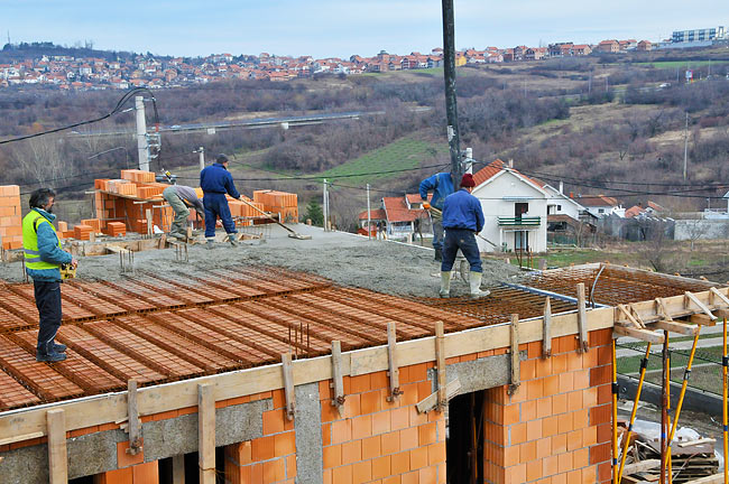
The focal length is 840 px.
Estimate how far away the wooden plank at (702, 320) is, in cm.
1015.6
